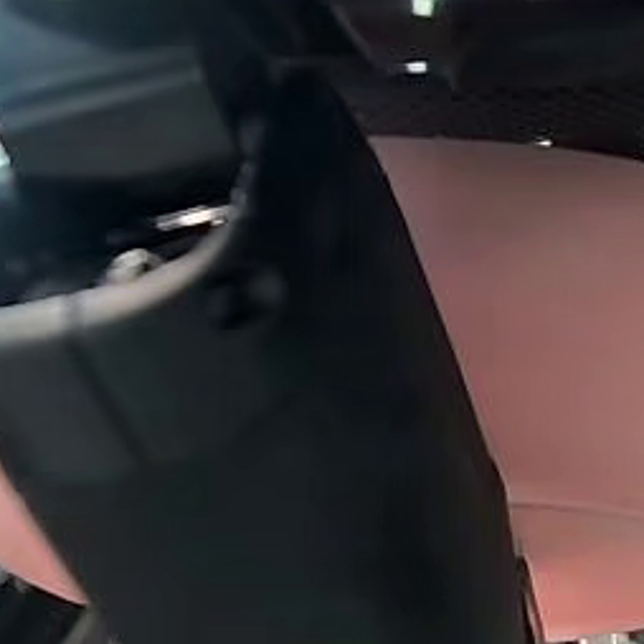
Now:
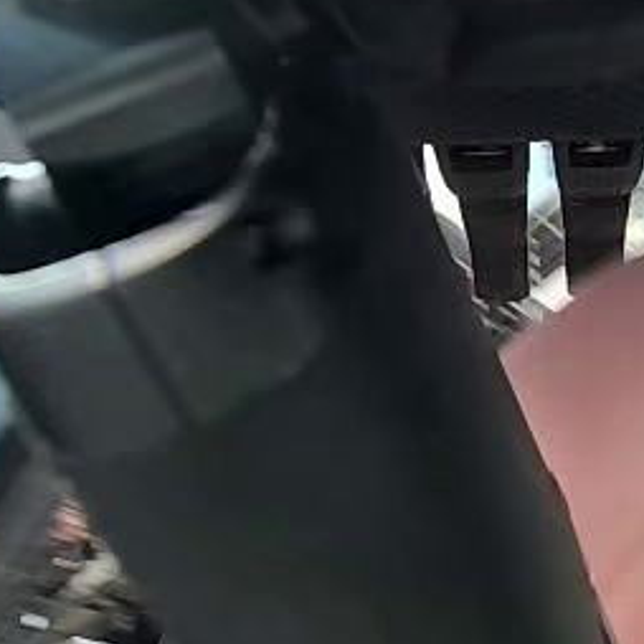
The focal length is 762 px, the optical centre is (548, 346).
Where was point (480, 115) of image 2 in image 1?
on the gripper
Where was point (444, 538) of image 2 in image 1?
on the gripper
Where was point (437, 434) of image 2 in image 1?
on the gripper
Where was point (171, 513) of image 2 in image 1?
on the gripper
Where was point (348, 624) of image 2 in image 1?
on the gripper
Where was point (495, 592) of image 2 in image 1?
on the gripper
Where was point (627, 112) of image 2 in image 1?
on the gripper
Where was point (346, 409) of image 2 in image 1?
on the gripper
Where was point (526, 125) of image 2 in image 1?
on the gripper
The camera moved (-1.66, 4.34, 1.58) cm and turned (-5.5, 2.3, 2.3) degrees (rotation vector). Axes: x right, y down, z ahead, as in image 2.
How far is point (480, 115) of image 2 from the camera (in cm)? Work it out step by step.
Same point in image 1: it moves with the camera, so can't triangulate
Estimated depth ≈ 7.0 cm
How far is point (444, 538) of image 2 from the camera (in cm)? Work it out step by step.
Same point in image 1: it moves with the camera, so can't triangulate
Estimated depth ≈ 6.1 cm
